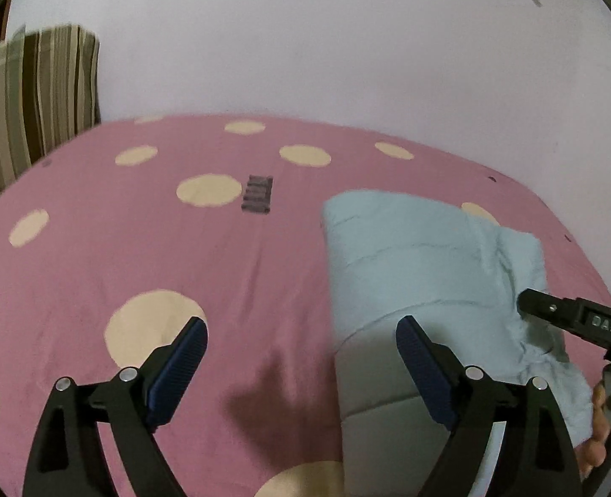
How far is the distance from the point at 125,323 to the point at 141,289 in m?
0.042

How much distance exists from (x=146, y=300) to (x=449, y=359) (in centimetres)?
23.9

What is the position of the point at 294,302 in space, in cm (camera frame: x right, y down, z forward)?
(-1.0, 5.0, 23.9)

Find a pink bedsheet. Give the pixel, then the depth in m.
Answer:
[91, 253], 0.233 m

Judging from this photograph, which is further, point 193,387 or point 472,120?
point 472,120

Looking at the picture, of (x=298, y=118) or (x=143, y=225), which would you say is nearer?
(x=143, y=225)

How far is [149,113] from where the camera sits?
26.07 inches

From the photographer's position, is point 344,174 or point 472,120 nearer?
point 344,174

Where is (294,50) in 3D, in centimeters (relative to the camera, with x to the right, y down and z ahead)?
(-3.0, -54.9, 56.9)

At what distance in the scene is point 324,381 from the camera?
0.184 m

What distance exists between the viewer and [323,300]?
0.246 m

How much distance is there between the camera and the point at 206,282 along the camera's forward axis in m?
0.239

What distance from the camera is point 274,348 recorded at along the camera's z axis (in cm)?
20.0

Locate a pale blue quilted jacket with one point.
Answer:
(408, 248)

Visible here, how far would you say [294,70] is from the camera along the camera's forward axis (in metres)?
0.609

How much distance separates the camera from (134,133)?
53.9cm

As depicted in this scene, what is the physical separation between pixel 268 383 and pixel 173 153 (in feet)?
1.511

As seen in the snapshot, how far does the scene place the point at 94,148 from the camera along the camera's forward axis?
462mm

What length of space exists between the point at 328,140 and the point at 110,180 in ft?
1.552
